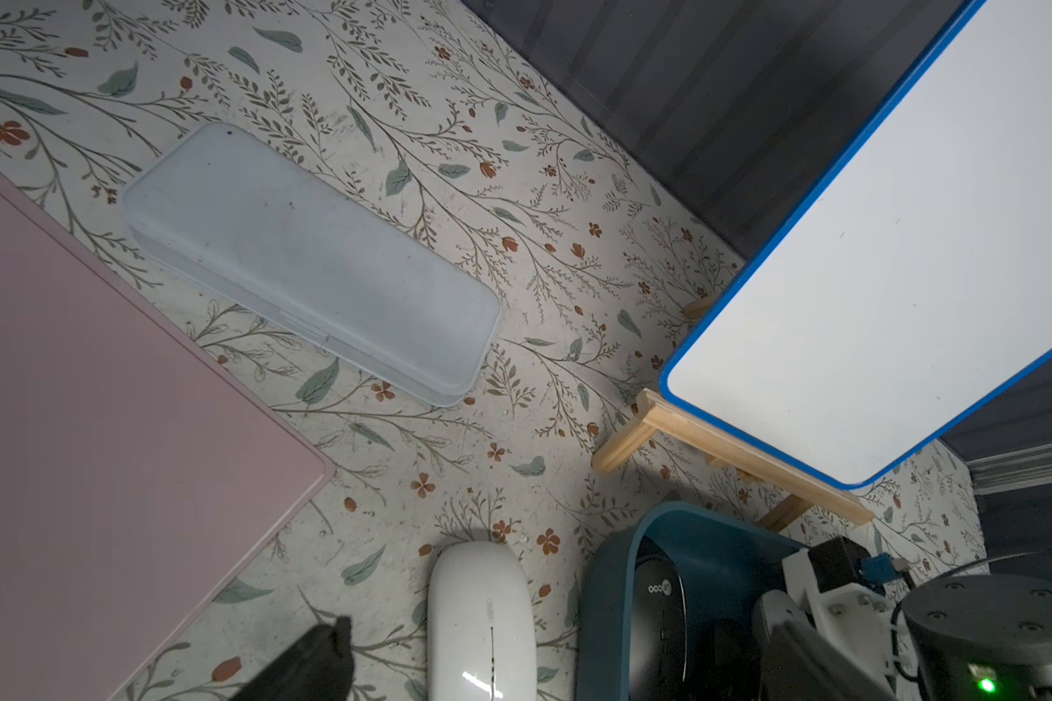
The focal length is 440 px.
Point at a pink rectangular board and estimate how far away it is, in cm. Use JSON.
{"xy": [116, 475], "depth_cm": 20.6}
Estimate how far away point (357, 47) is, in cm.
37.6
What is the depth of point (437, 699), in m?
0.223
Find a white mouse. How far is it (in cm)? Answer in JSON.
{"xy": [481, 628], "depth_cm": 23.5}
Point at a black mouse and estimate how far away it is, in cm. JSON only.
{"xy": [656, 655], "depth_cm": 28.4}
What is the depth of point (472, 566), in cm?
25.1
